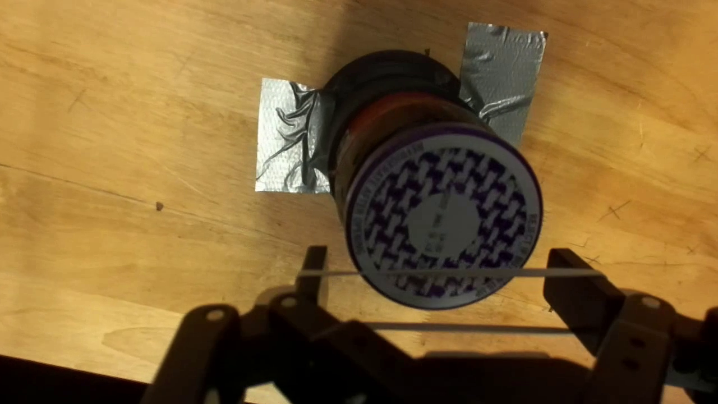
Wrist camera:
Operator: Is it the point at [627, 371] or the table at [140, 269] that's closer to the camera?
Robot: The point at [627, 371]
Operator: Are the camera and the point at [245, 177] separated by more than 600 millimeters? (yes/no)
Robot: No
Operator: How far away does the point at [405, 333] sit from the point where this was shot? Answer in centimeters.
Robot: 31.6 centimeters
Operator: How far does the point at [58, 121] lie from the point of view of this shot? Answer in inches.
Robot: 9.7 inches
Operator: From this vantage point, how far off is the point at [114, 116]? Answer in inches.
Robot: 9.7 inches
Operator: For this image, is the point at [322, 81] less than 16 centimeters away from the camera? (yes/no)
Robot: No
